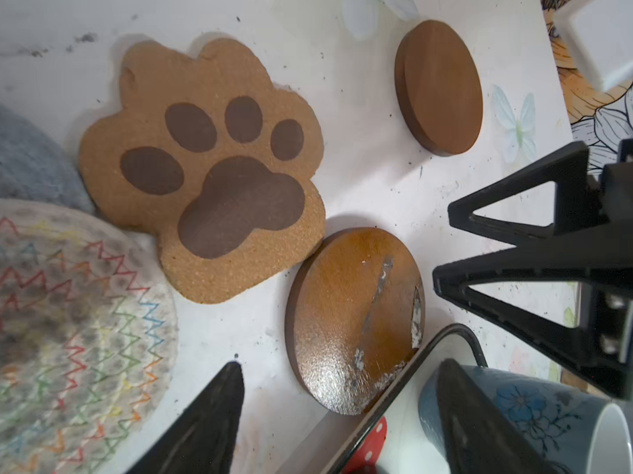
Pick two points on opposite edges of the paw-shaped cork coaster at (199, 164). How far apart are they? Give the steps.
Actual size ≈ 10.2 cm
Opposite edges: (139, 229), (284, 90)
Size in the image = sqrt((284 - 139)^2 + (229 - 90)^2) = 201 px
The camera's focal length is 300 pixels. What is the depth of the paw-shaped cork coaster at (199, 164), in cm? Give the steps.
Depth = focal length * actual size / size in the image = 300 * 10.2 / 201 = 15.2 cm
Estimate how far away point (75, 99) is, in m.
0.126
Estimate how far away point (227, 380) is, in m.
0.084
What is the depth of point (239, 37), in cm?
16.8
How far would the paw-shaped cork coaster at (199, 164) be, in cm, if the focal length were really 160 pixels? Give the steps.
Depth = focal length * actual size / size in the image = 160 * 10.2 / 201 = 8.1 cm
